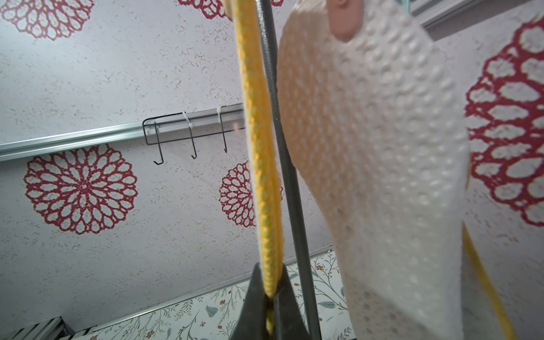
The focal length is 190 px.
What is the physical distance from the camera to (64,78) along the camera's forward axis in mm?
388

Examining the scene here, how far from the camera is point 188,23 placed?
422mm

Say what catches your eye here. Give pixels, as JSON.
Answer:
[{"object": "pinkish clothespin", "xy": [343, 20]}]

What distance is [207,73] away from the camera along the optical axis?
0.445 meters

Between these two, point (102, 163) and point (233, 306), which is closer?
point (233, 306)

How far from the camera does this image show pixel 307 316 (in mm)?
243

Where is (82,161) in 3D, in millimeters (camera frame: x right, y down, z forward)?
(-413, -9, 418)

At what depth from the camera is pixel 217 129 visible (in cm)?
44.8

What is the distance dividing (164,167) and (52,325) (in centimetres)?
41.7

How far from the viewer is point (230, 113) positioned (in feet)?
1.447

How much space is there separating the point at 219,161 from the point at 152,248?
266 millimetres

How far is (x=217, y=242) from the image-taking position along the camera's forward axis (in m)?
0.512

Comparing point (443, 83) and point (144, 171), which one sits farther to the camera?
point (144, 171)

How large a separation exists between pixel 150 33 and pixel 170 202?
1.169 ft

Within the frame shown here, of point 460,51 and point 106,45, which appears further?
point 106,45

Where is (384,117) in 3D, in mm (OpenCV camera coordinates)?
(42, -17, 70)

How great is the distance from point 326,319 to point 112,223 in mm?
501

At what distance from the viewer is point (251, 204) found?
1.700ft
